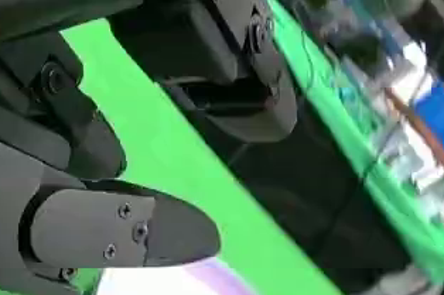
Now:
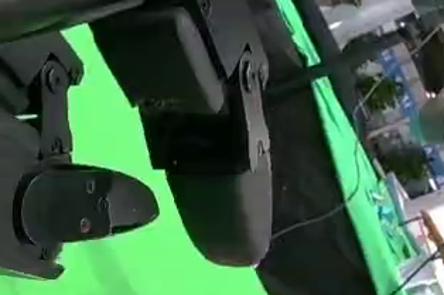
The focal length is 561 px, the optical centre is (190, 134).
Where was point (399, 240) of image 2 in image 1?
[365, 116]
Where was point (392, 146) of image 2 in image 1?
[345, 38]
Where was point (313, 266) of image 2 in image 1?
[290, 162]
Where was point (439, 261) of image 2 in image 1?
[406, 126]
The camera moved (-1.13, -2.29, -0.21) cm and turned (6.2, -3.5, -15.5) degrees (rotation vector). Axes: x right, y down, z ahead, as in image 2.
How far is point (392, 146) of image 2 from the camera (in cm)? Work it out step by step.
In image 1: (345, 38)
Lens distortion: small
With the camera's turn undone = (345, 38) rotated by (-6.2, 3.5, 15.5) degrees = (393, 147)
Disparity in x = 393 - 392 = 1 px, too small to triangulate
Estimated depth ≈ 521.7 cm
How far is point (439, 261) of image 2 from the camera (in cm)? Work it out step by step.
In image 1: (406, 126)
Lens distortion: small
With the camera's turn undone = (406, 126) rotated by (-6.2, 3.5, 15.5) degrees = (434, 252)
Disparity in y = 252 - 261 = -9 px, too small to triangulate
Estimated depth ≈ 103.9 cm
